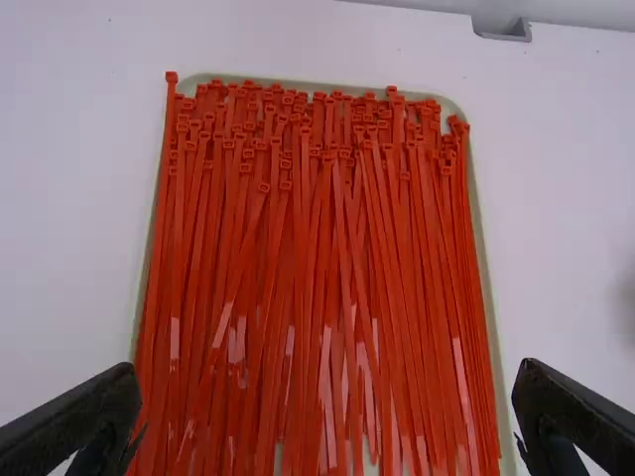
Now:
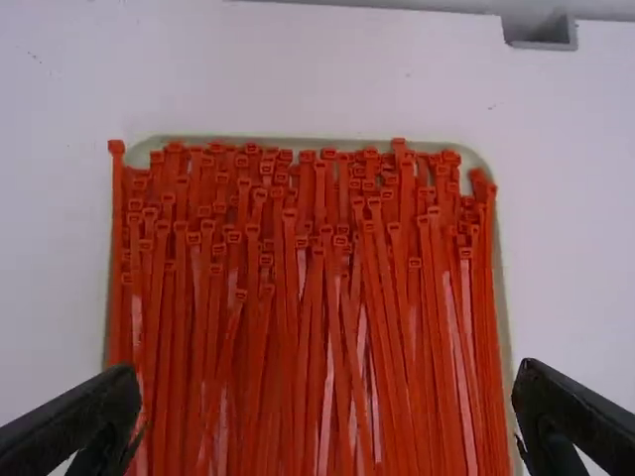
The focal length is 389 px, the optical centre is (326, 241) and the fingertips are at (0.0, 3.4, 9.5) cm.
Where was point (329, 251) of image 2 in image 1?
[336, 160]
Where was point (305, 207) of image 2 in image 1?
[316, 133]
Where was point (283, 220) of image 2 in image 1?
[300, 135]
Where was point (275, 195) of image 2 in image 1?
[293, 119]
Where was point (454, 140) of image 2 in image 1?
[436, 92]
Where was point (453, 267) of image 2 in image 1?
[436, 183]
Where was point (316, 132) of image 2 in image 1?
[326, 83]
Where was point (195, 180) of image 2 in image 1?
[231, 106]
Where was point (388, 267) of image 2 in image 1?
[383, 177]
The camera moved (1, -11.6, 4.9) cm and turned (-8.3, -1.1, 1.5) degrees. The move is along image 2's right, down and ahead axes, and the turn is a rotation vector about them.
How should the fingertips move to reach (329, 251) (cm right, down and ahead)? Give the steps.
In image 1: (336, 160)
Lens distortion: small
Without the rotation = (336, 160) rotated by (8.3, 1.1, -1.5) degrees = (341, 99)
Shift in y = 99 - 251 = -152 px
Pixels from centre = 99 - 241 = -142 px
Depth = (focal length * move down - pixels from centre * move ahead) / shift = (389 * (-11.6) - (-142) * 4.9) / (-152) = (-4512.4 - (-695.8)) / (-152) = -3816.6 / (-152) = 25.1 cm
Right of the camera = (x - centre x) * depth / focal length = (329 - 326) * 25.1 / 389 = 0.2 cm
Down from the camera = (y - centre y) * depth / focal length = (251 - 241) * 25.1 / 389 = 0.6 cm
Offset = (right, down, depth) - fingertips = (0.2, 0.6, 25.1) - (0.0, 3.4, 9.5) = (0.2, -2.8, 15.6) cm
Between the fingers? no
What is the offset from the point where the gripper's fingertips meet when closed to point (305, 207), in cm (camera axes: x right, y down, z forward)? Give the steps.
In image 1: (316, 133)
Lens distortion: small
Without the rotation = (316, 133) rotated by (8.3, 1.1, -1.5) degrees = (319, 70)
Shift in y = 70 - 207 = -137 px
Pixels from centre = 70 - 241 = -171 px
Depth = (focal length * move down - pixels from centre * move ahead) / shift = (389 * (-11.6) - (-171) * 4.9) / (-137) = (-4512.4 - (-837.9)) / (-137) = -3674.5 / (-137) = 26.8 cm
Right of the camera = (x - centre x) * depth / focal length = (305 - 326) * 26.8 / 389 = -1.4 cm
Down from the camera = (y - centre y) * depth / focal length = (207 - 241) * 26.8 / 389 = -2.3 cm
Offset = (right, down, depth) - fingertips = (-1.4, -2.3, 26.8) - (0.0, 3.4, 9.5) = (-1.4, -5.7, 17.3) cm
Between the fingers? no
